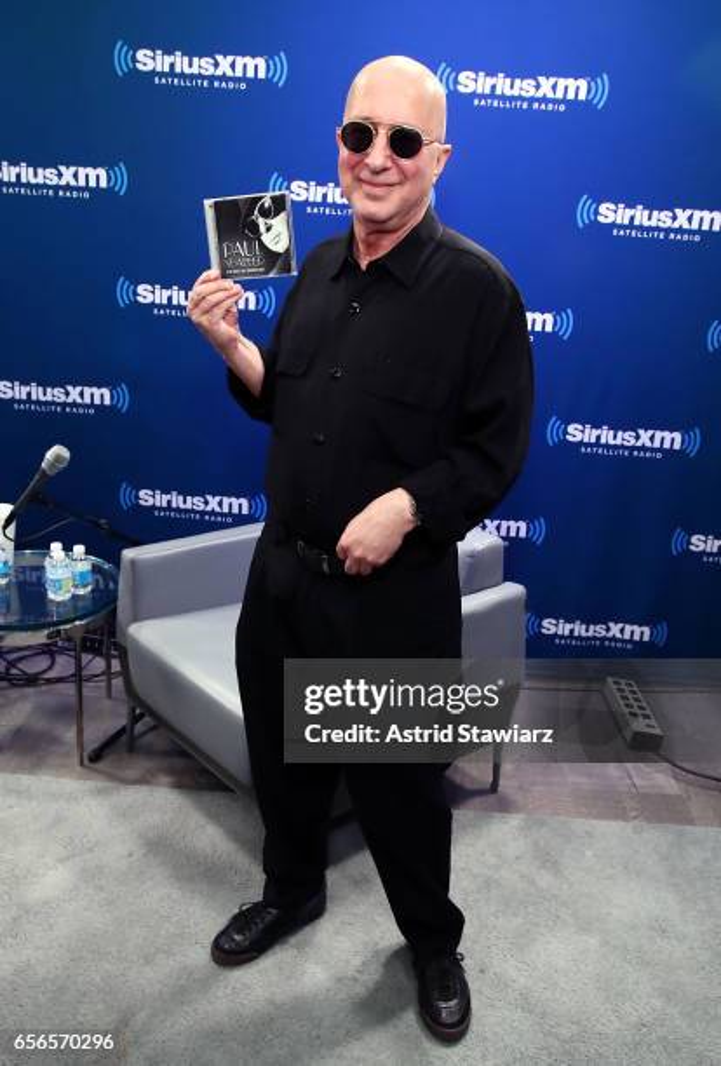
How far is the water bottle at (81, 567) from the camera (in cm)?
248.6
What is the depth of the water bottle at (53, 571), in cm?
241.2
